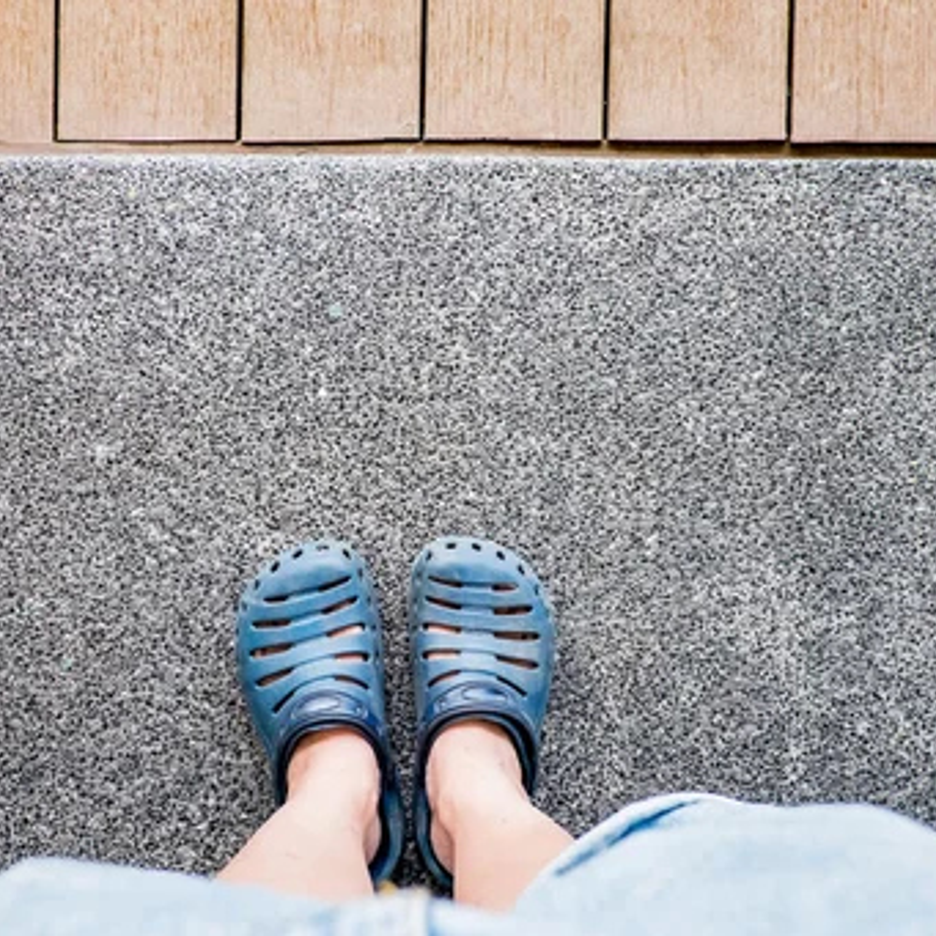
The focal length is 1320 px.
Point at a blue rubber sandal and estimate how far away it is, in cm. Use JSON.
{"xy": [476, 657], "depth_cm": 95.2}
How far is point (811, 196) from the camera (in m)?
0.960
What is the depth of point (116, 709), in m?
0.954
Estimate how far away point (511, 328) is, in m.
0.956
